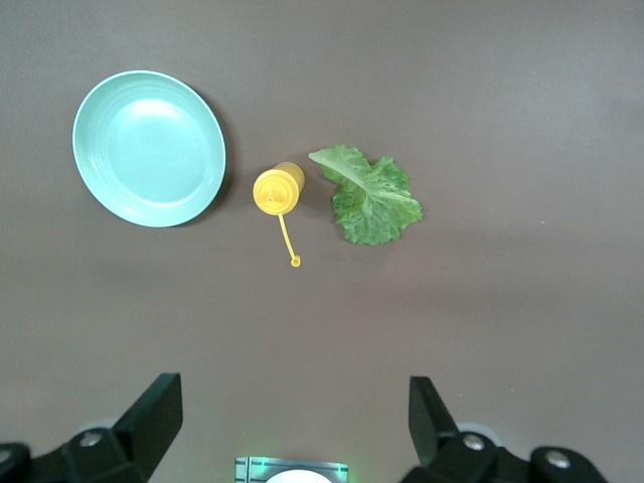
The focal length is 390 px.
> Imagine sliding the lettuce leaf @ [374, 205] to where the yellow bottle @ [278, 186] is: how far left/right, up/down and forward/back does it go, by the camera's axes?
Left 0.115 meters, up 0.006 meters and back 0.139 meters
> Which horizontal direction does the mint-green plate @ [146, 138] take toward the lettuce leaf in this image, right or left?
Right
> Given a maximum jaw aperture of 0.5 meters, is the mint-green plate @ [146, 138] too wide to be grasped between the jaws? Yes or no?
No
